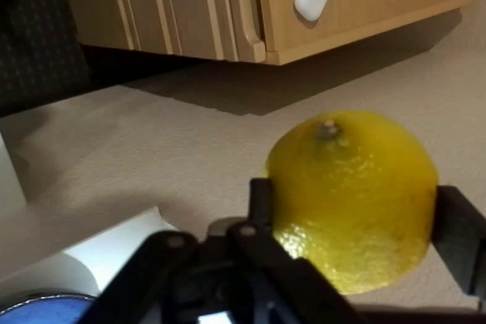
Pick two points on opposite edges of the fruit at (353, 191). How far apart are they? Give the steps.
True size ≈ 6.3 cm
Edges: (343, 110), (367, 291)
Size in pixels = sqrt((367 - 343)^2 + (291 - 110)^2) = 183 px
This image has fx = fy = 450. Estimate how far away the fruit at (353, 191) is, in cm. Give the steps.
Depth = focal length * true size / size in pixels = 450 * 6.3 / 183 = 15.5 cm
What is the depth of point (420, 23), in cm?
104.2
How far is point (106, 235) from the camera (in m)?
0.414
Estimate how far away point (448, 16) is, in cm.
99.2
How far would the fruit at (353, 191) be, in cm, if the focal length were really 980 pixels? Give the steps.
Depth = focal length * true size / size in pixels = 980 * 6.3 / 183 = 33.7 cm
